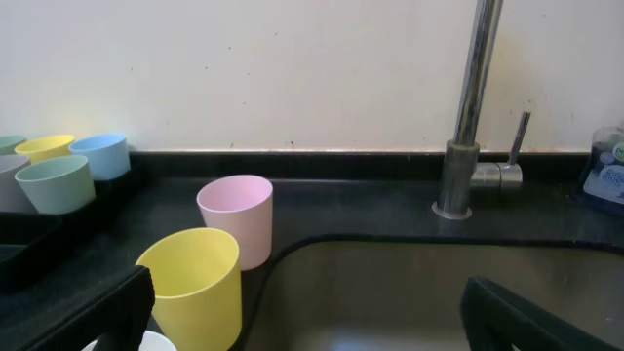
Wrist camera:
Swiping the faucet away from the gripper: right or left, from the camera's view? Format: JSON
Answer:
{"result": "right"}
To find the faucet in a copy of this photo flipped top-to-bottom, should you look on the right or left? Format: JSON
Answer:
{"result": "right"}
